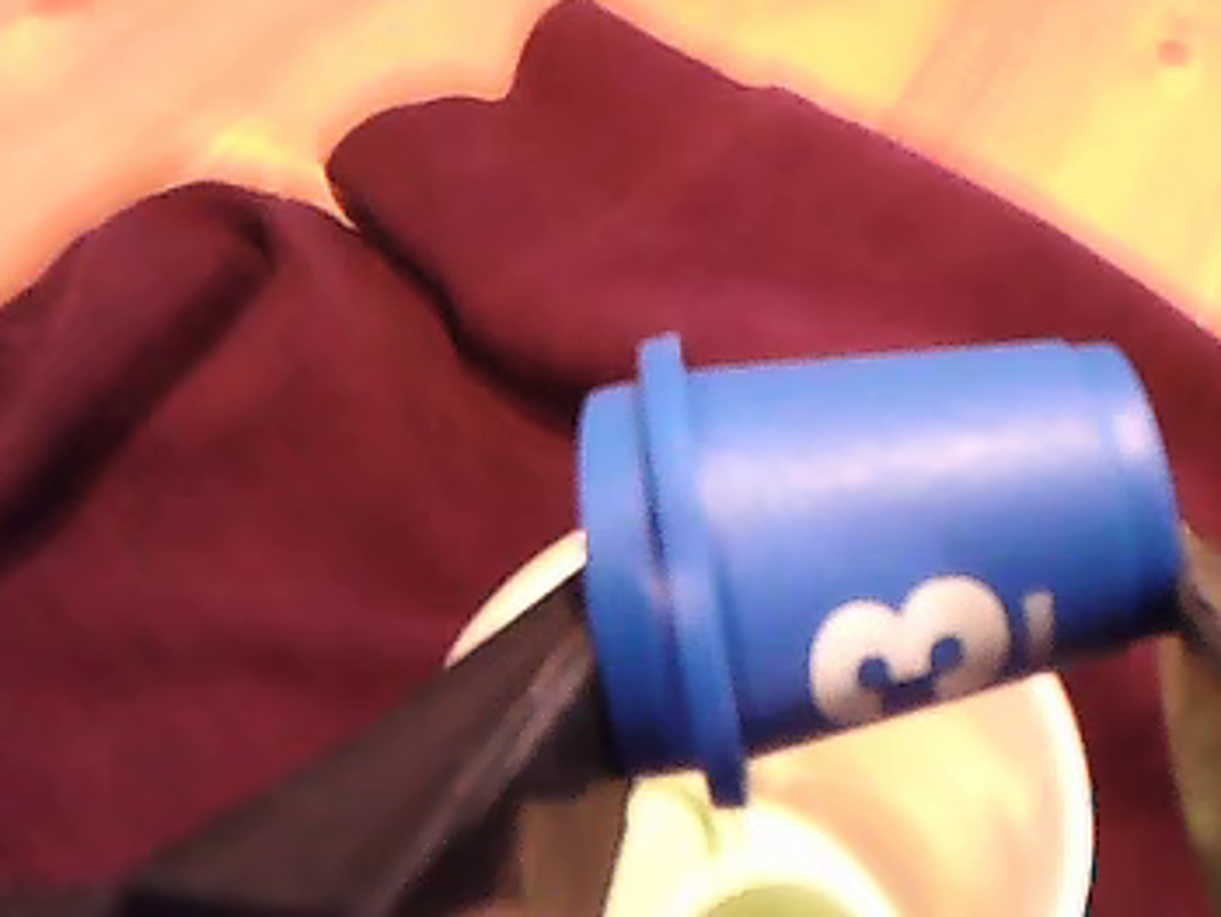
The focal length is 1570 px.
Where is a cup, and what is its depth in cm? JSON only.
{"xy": [832, 542], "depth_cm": 11.2}
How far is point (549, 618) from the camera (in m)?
0.11
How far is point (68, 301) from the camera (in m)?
0.31
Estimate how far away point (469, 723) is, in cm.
9.5
